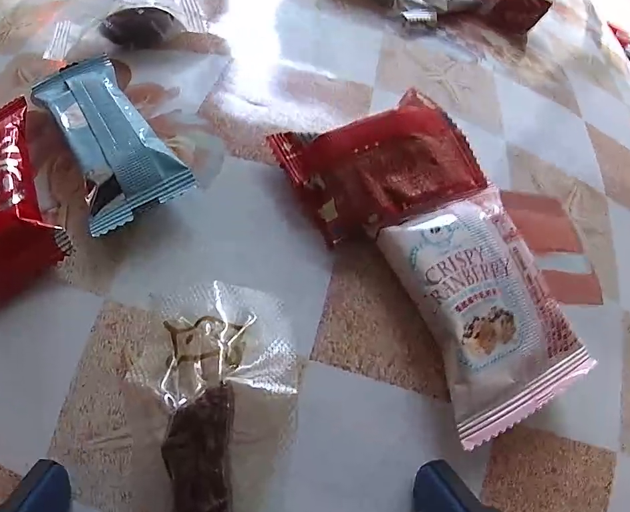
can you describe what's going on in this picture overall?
several small wrapped snacks are scattered over a shiny checked surface with a printed pattern. some wrappers are coloured and others are see-through, and bright light is glaring off the surface near the top. two dark tips poke in at the bottom edge, probably the gripper's fingers.
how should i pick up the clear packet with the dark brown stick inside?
grip it gently around the stick rather than by the loose clear film, so it doesn't slip or get crushed.
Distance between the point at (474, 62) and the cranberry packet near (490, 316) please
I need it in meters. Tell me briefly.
Approximately 0.170 m.
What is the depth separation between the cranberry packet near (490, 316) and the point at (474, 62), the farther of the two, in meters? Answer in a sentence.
The point at (474, 62) is farther by 0.096 m.
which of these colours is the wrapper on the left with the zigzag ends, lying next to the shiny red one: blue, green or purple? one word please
blue
